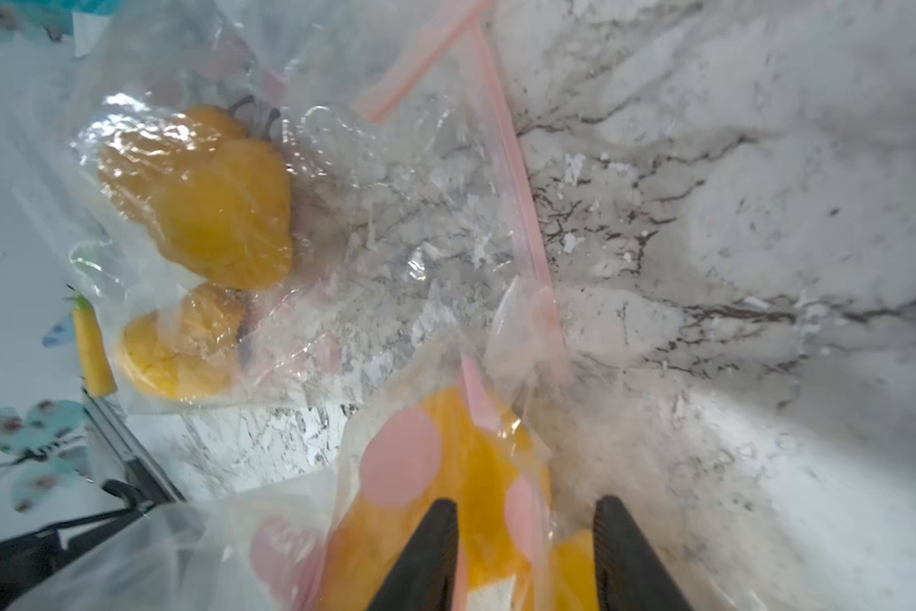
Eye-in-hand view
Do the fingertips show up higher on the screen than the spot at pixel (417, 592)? yes
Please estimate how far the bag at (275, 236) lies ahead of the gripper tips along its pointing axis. 14.9 centimetres
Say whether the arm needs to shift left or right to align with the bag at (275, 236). left
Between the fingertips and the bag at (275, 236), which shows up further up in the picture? the bag at (275, 236)
